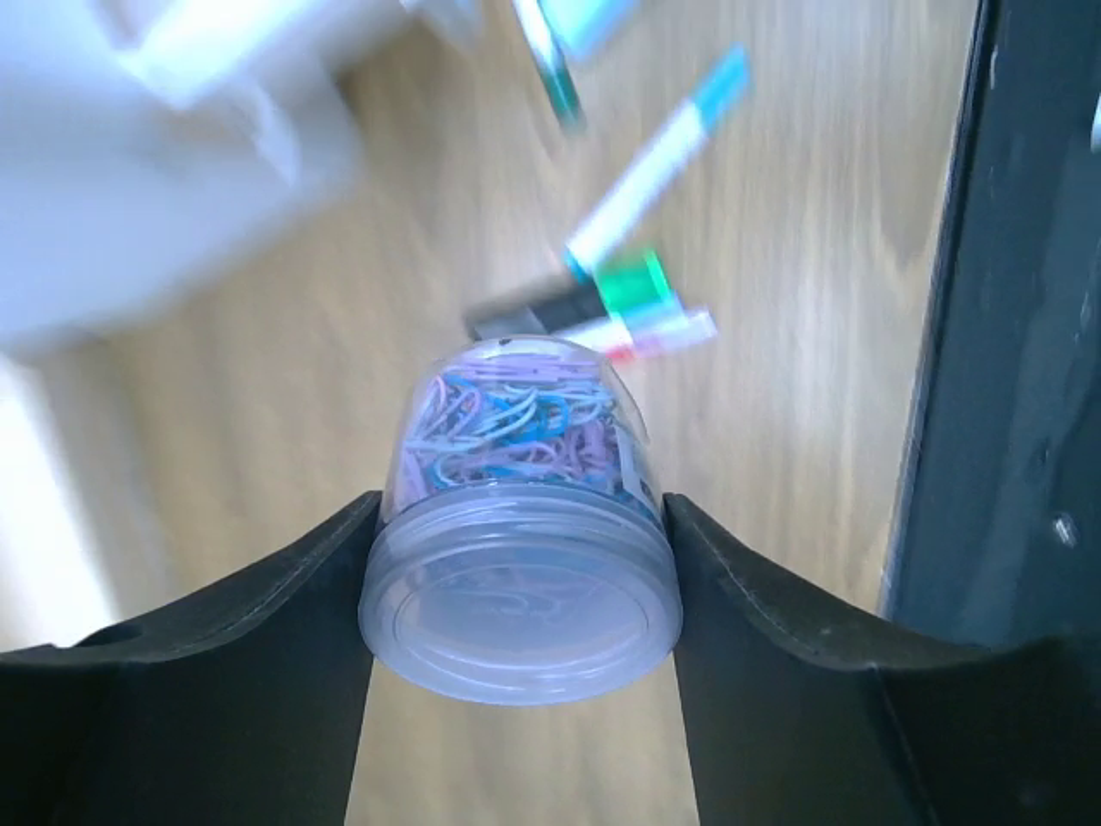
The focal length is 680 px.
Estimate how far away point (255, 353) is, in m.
0.385
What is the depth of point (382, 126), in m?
0.334
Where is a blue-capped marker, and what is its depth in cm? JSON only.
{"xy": [697, 116], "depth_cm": 31.2}
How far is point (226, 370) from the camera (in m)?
0.391
